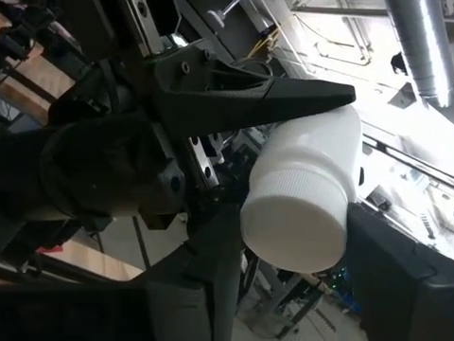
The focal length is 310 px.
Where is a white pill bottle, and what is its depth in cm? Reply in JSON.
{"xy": [301, 201], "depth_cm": 8.4}
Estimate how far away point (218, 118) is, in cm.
11.0
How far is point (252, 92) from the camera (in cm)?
10.6
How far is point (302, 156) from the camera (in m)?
0.09
